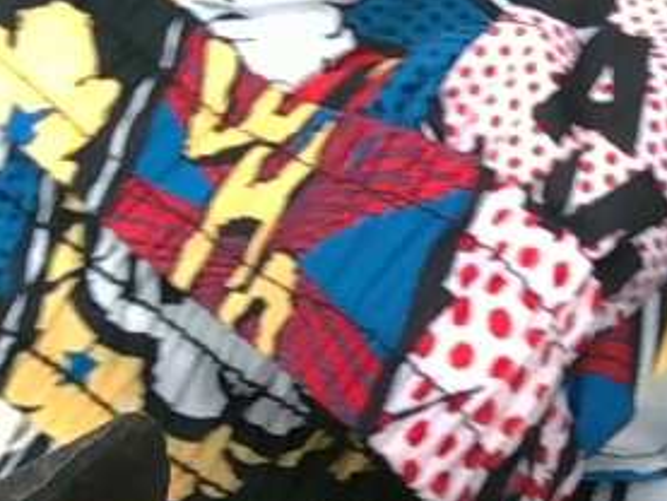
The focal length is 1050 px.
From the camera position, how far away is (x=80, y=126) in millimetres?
194

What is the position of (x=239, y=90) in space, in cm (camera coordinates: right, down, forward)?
(-1.6, -2.8, 19.1)

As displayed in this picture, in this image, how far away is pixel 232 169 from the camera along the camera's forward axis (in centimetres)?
18.2

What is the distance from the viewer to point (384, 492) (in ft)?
0.580

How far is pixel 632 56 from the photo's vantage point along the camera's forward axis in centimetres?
15.8

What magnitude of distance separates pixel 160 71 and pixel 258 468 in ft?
0.240

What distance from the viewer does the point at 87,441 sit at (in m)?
0.133

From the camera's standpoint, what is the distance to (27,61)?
19.8 cm

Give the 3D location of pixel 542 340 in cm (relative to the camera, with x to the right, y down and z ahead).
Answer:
(3.0, 1.3, 14.5)

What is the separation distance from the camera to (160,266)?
0.181m

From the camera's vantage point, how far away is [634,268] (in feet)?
0.497

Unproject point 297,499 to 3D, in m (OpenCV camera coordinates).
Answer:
(-0.006, 0.044, 0.183)

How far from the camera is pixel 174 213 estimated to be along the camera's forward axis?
0.599 ft
